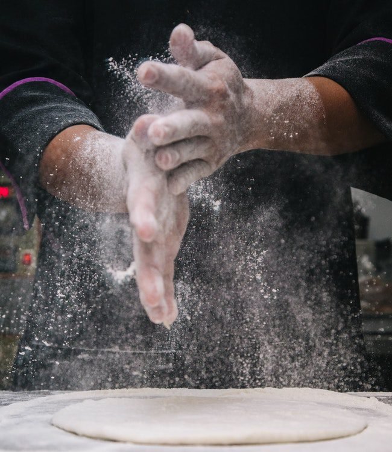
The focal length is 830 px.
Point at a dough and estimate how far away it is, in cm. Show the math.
Pixel: (213, 417)
Edges: (52, 419), (365, 419)
Span in the image = 365 - 52 = 313 px
Physical span ≈ 30.0 cm
Depth = focal length × physical span / span in the image = 830 × 30.0 / 313 = 79.6 cm
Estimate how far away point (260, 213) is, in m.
1.128
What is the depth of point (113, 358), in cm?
113.8
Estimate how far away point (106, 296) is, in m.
1.148
